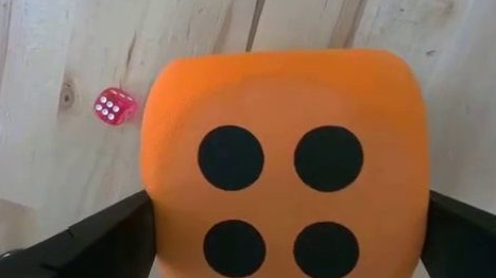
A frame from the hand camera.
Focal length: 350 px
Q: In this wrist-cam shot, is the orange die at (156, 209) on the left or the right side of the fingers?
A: left
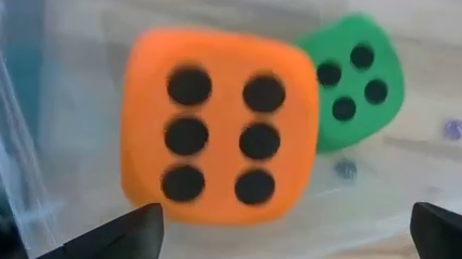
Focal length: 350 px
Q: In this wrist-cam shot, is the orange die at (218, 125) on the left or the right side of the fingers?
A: left
